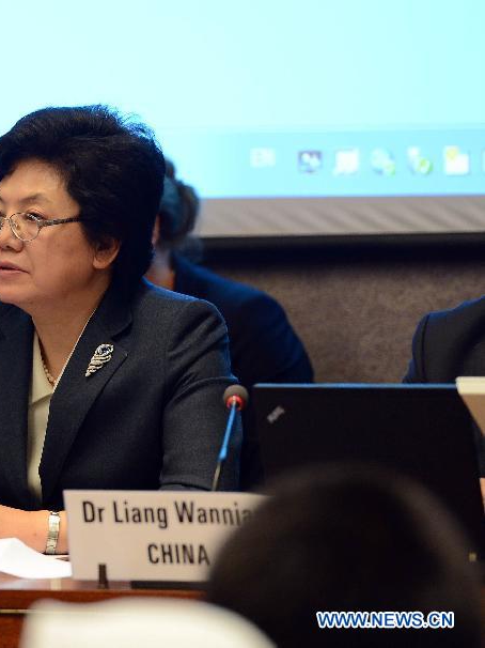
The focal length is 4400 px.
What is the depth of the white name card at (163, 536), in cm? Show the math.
Opposite edges: (63, 494), (264, 497)
Real size parallel to the image plane ≈ 18.8 cm
Size in the image = sqrt((264 - 63)^2 + (497 - 494)^2) = 201 px
Depth = focal length * real size / size in the image = 4400 * 18.8 / 201 = 411.5 cm
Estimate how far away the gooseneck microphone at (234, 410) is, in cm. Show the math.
Opposite edges: (240, 384), (214, 489)
Real size parallel to the image plane ≈ 10.5 cm
Size in the image = sqrt((240 - 214)^2 + (489 - 384)^2) = 108 px
Depth = focal length * real size / size in the image = 4400 * 10.5 / 108 = 427.8 cm
